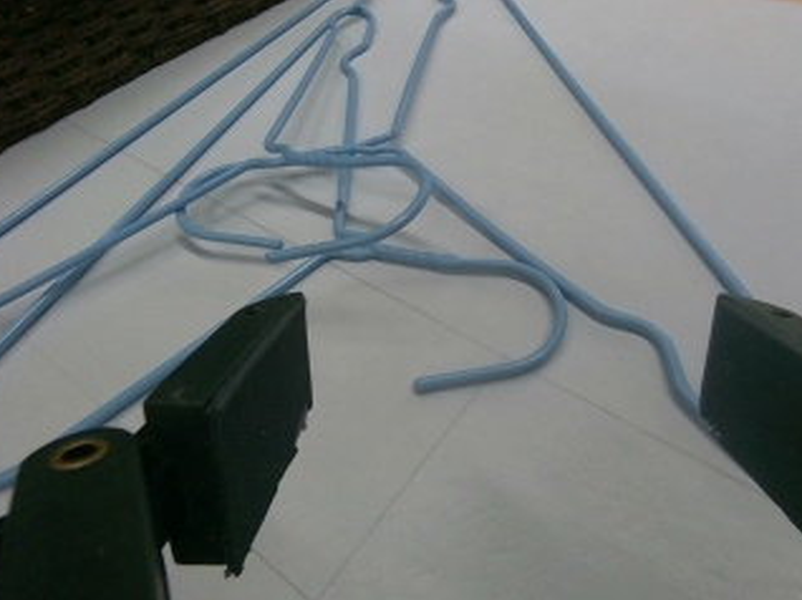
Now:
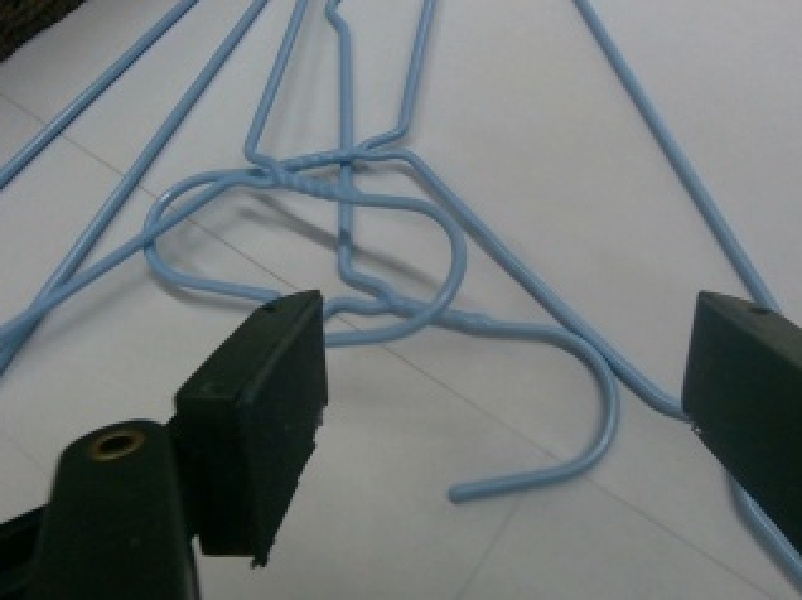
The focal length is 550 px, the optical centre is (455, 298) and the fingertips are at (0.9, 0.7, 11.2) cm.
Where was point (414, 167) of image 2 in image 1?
[402, 158]
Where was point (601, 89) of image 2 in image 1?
[560, 105]
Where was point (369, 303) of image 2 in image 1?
[357, 251]
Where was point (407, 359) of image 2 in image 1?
[385, 291]
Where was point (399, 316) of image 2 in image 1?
[381, 261]
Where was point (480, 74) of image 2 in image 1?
[462, 98]
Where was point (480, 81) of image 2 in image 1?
[461, 103]
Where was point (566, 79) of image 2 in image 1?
[531, 100]
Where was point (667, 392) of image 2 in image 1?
[611, 309]
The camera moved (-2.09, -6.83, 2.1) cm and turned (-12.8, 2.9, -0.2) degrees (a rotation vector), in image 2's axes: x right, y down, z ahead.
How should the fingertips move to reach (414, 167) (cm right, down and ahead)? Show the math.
Same point in image 1: (402, 158)
Lens distortion: small
Without the rotation = (402, 158) rotated by (12.8, -2.9, 0.2) degrees = (368, 15)
Shift in y = 15 - 167 = -152 px
Pixels from centre = 15 - 298 = -283 px
Depth = (focal length × move down - pixels from centre × move ahead) / shift = (550 × (-6.83) - (-283) × 2.1) / (-152) = (-3756.5 - (-594.3)) / (-152) = -3162.2 / (-152) = 20.8 cm
Right of the camera = (x - centre x) × depth / focal length = (414 - 455) × 20.8 / 550 = -1.6 cm
Down from the camera = (y - centre y) × depth / focal length = (167 - 298) × 20.8 / 550 = -5.0 cm
Offset = (right, down, depth) - fingertips = (-1.6, -5.0, 20.8) - (0.9, 0.7, 11.2) = (-2.5, -5.7, 9.6) cm
Between the fingers? no
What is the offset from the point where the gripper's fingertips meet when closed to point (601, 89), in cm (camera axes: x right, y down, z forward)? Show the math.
Same point in image 1: (560, 105)
Lens distortion: small
Without the rotation = (560, 105) rotated by (12.8, -2.9, 0.2) degrees = (542, -45)
Shift in y = -45 - 89 = -134 px
Pixels from centre = -45 - 298 = -343 px
Depth = (focal length × move down - pixels from centre × move ahead) / shift = (550 × (-6.83) - (-343) × 2.1) / (-134) = (-3756.5 - (-720.3)) / (-134) = -3036.2 / (-134) = 22.7 cm
Right of the camera = (x - centre x) × depth / focal length = (601 - 455) × 22.7 / 550 = 6.0 cm
Down from the camera = (y - centre y) × depth / focal length = (89 - 298) × 22.7 / 550 = -8.6 cm
Offset = (right, down, depth) - fingertips = (6.0, -8.6, 22.7) - (0.9, 0.7, 11.2) = (5.1, -9.3, 11.5) cm
Between the fingers? no
